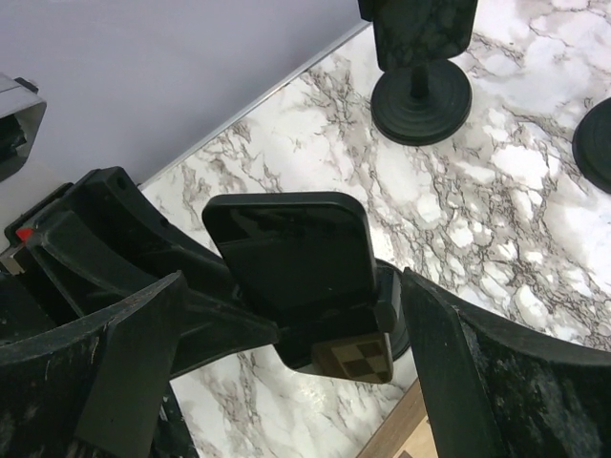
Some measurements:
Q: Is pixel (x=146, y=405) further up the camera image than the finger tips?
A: no
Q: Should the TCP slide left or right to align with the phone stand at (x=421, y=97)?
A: right
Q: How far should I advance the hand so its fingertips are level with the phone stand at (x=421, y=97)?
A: 30.2 cm
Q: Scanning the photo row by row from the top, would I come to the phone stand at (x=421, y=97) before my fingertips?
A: yes
